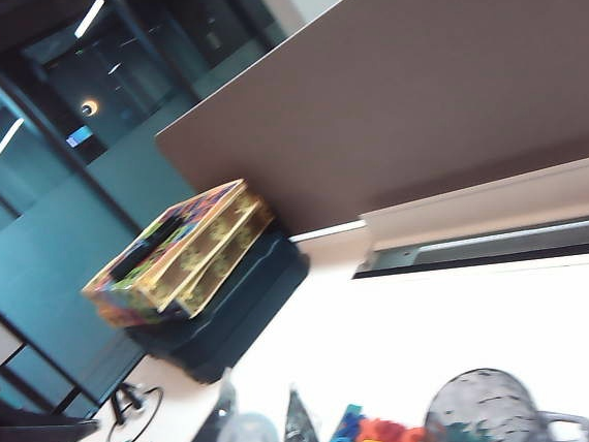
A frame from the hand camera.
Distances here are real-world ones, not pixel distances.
distance from the point at (408, 111) to the point at (528, 112): 14.6 cm
camera-to-point at (408, 111) distance: 62.7 cm
straight-line distance the point at (51, 169) to the point at (103, 256): 68.6 cm
camera-to-point at (528, 112) distance: 54.8 cm
lens-to-point at (398, 137) distance: 66.7 cm
farther from viewpoint the point at (103, 256) vs the point at (179, 267): the point at (103, 256)
